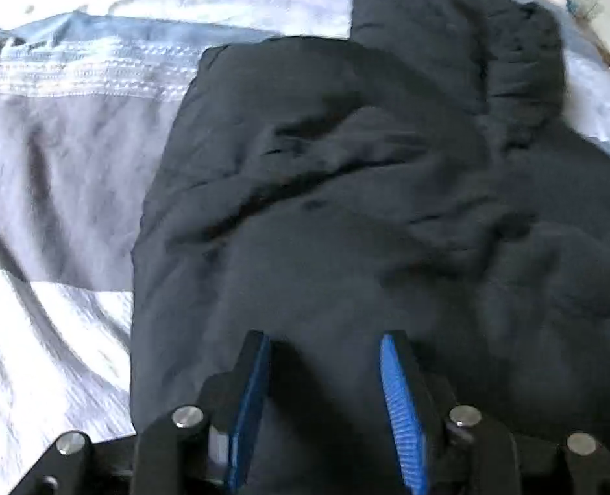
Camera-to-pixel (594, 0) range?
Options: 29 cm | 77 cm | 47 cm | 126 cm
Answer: 126 cm
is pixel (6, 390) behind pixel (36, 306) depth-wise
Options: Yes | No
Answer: No
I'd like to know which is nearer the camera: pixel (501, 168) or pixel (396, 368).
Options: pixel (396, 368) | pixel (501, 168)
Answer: pixel (396, 368)
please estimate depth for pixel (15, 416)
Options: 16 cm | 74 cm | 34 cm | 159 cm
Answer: 16 cm
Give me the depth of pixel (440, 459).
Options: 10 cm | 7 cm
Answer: 7 cm
